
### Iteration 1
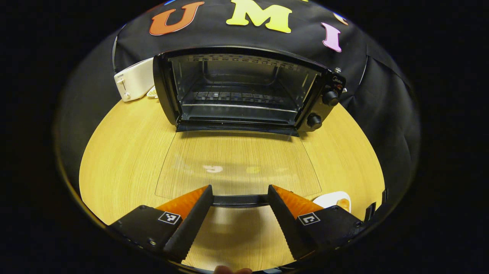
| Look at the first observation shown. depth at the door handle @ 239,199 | 142 millimeters. |

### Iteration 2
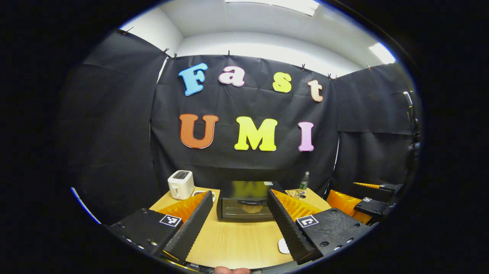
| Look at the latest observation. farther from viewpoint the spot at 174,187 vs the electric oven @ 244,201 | The spot at 174,187. |
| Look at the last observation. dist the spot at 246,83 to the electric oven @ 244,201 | 921 millimeters. |
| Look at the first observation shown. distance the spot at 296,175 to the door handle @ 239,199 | 126 millimeters. |
